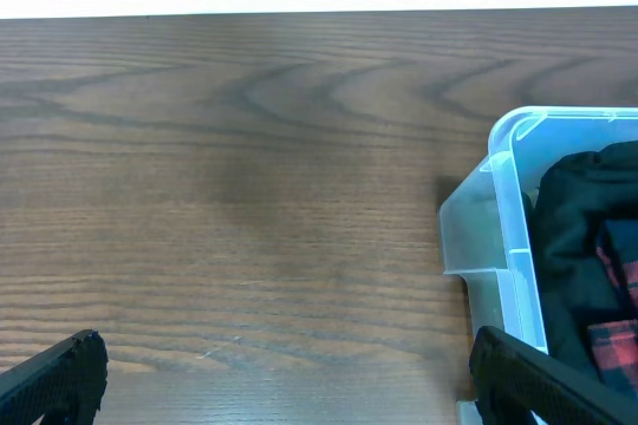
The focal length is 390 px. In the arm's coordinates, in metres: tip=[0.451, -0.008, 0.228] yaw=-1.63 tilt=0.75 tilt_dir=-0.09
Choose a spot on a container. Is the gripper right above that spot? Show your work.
Container: pixel (541, 133)
Going straight down, the gripper lands at: (269, 335)
Offset right in the image ~ 0.166 m
Offset up in the image ~ 0.122 m
Image right, in the arm's axes = (cos(yaw), sin(yaw)) = (cos(-1.63), sin(-1.63)) = (-0.059, -0.998)
Image up, in the arm's axes = (-sin(yaw), cos(yaw)) = (0.998, -0.059)
Move = offset right * image right + offset up * image up = 0.166 * (-0.059, -0.998) + 0.122 * (0.998, -0.059) = (0.112, -0.173) m
Goal = tip + move = (0.451, -0.008) + (0.112, -0.173) = (0.563, -0.181) m
Length of the move = sqrt(0.112**2 + (-0.173)**2) = 0.206 m
Lined up (within 0.02 m)? 0.206 >= 0.02, so no
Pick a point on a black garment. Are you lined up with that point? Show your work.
Black garment: pixel (599, 183)
Going straight down, the gripper lands at: (269, 335)
Offset right in the image ~ 0.220 m
Offset up in the image ~ 0.100 m
Image right, in the arm's axes = (cos(yaw), sin(yaw)) = (cos(-1.63), sin(-1.63)) = (-0.059, -0.998)
Image up, in the arm's axes = (-sin(yaw), cos(yaw)) = (0.998, -0.059)
Move = offset right * image right + offset up * image up = 0.220 * (-0.059, -0.998) + 0.100 * (0.998, -0.059) = (0.087, -0.225) m
Goal = tip + move = (0.451, -0.008) + (0.087, -0.225) = (0.538, -0.233) m
Length of the move = sqrt(0.087**2 + (-0.225)**2) = 0.241 m
Lined up (within 0.02 m)? 0.241 >= 0.02, so no
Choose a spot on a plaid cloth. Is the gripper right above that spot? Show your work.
Plaid cloth: pixel (623, 340)
Going straight down, the gripper lands at: (269, 335)
Offset right in the image ~ 0.202 m
Offset up in the image ~ 0.000 m
Image right, in the arm's axes = (cos(yaw), sin(yaw)) = (cos(-1.63), sin(-1.63)) = (-0.059, -0.998)
Image up, in the arm's axes = (-sin(yaw), cos(yaw)) = (0.998, -0.059)
Move = offset right * image right + offset up * image up = 0.202 * (-0.059, -0.998) + 0.000 * (0.998, -0.059) = (-0.012, -0.202) m
Goal = tip + move = (0.451, -0.008) + (-0.012, -0.202) = (0.439, -0.210) m
Length of the move = sqrt((-0.012)**2 + (-0.202)**2) = 0.202 m
Lined up (within 0.02 m)? 0.202 >= 0.02, so no
